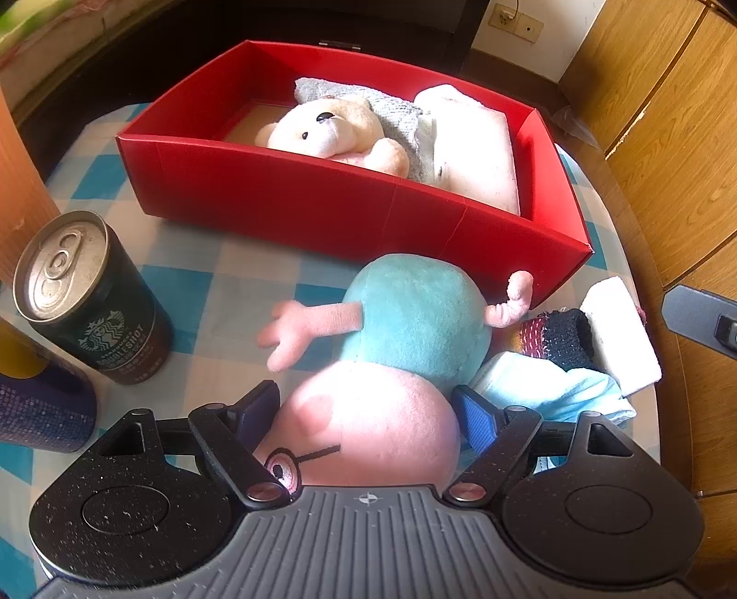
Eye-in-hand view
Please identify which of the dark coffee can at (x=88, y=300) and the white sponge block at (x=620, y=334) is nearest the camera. the dark coffee can
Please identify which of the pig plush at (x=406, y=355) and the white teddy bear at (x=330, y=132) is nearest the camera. the pig plush
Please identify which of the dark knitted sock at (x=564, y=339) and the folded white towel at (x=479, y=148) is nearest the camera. the dark knitted sock
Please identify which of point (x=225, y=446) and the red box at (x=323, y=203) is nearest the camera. point (x=225, y=446)
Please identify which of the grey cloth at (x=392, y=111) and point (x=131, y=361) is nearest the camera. point (x=131, y=361)
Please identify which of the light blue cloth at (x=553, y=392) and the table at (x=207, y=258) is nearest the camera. the light blue cloth
